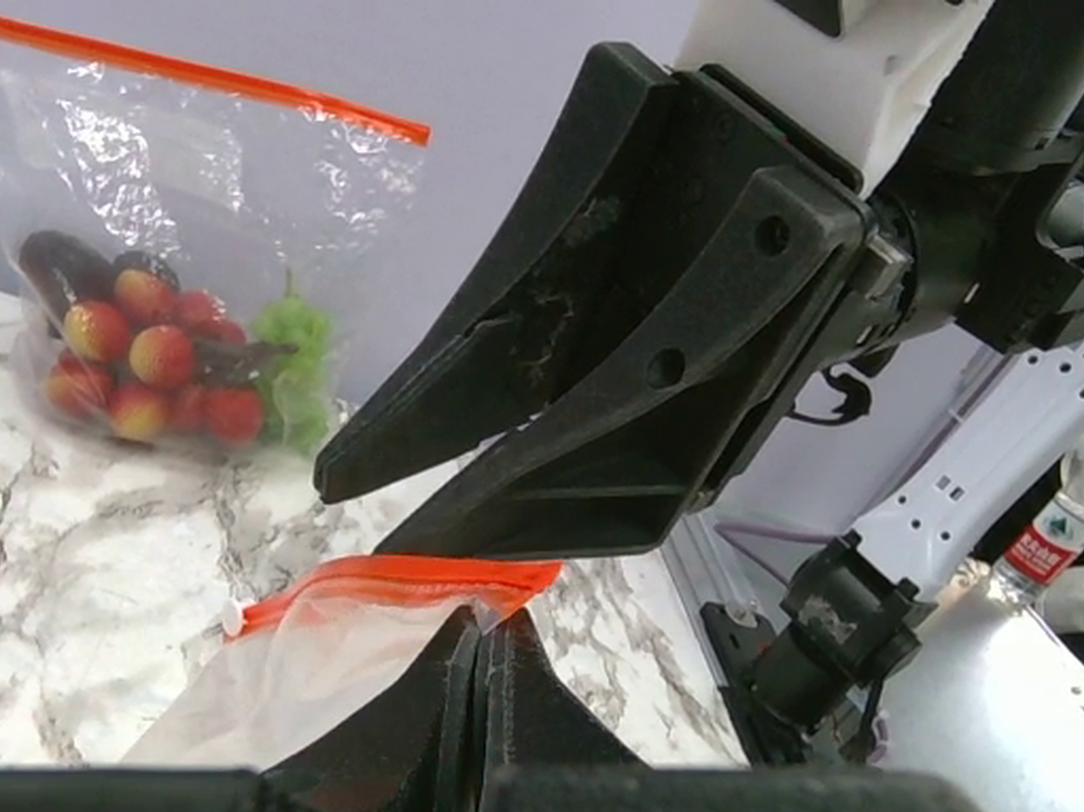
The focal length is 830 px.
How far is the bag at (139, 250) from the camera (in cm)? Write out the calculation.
Physical size ≈ 22.4 cm
Opposite edges: (93, 429), (188, 64)
Size in the image = √((188 - 93)² + (429 - 64)²) = 377 px
Distance = focal length × physical size / size in the image = 830 × 22.4 / 377 = 49.3 cm
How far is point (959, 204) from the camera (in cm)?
23.9
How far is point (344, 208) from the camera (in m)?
0.531
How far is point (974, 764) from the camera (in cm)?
69.0
